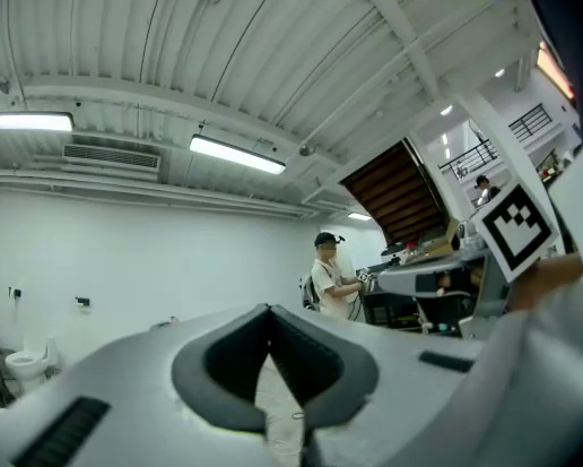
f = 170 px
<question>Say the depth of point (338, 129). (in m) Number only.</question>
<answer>2.06</answer>
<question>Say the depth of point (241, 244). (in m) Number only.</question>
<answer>2.86</answer>
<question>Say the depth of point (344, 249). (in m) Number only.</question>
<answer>4.82</answer>
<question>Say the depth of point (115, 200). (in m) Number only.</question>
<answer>1.63</answer>
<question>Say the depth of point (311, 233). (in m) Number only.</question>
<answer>4.13</answer>
